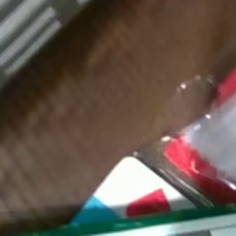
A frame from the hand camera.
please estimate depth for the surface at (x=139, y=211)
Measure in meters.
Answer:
0.236 meters.
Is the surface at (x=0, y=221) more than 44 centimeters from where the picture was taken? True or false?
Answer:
False.
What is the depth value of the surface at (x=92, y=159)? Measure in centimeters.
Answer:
24.5 centimeters.
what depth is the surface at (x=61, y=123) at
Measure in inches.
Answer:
9.8 inches.
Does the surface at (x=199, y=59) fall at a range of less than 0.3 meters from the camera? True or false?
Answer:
True.
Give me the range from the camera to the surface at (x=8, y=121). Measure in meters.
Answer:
0.251 meters.
